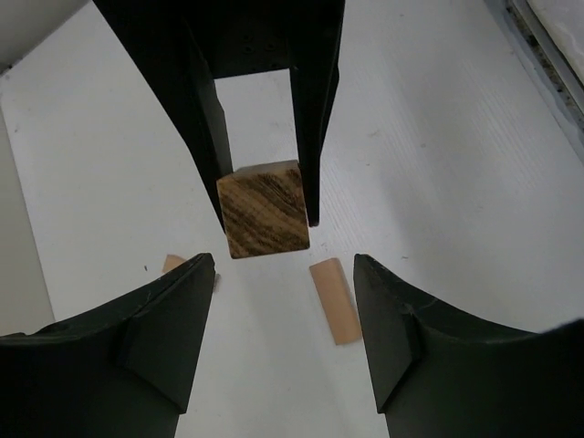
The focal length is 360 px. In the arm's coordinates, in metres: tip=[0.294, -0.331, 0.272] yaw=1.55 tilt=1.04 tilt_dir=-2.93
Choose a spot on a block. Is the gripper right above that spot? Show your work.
Block: at (260, 196)
Going straight down, the gripper lands at: (280, 262)
Error right in the picture: about 0.002 m
Error up in the picture: about 0.024 m
Picture right, in the arm's axes = (cos(yaw), sin(yaw)) = (cos(1.55), sin(1.55)) = (0.021, 1.000)
Picture up, in the arm's axes = (-sin(yaw), cos(yaw)) = (-1.000, 0.021)
Move = error right * picture right + error up * picture up = 0.002 * (0.021, 1.000) + 0.024 * (-1.000, 0.021) = (-0.024, 0.003) m
New position = tip + move = (0.294, -0.331) + (-0.024, 0.003) = (0.270, -0.328) m
Length of the move = sqrt((-0.024)^2 + 0.003^2) = 0.024 m
Lined up (within 0.02 m)? 0.024 >= 0.02, so no
